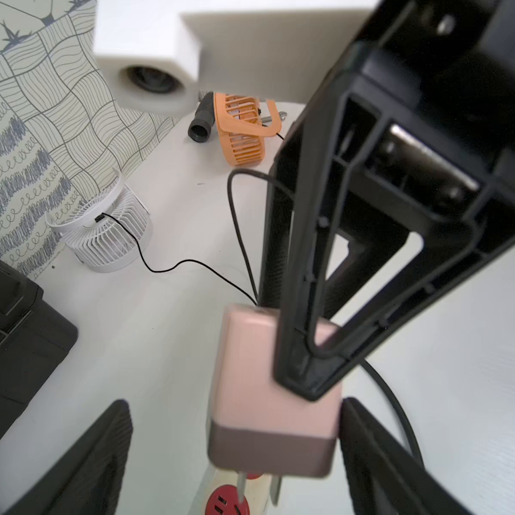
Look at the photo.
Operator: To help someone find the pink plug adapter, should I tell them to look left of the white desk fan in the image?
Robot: no
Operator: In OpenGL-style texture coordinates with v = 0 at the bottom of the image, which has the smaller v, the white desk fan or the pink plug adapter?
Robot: the pink plug adapter
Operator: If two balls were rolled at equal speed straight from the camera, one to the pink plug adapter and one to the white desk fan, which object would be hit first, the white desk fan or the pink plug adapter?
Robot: the pink plug adapter
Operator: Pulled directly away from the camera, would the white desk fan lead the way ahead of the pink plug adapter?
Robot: yes
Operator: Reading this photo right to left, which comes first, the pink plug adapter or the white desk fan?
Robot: the pink plug adapter
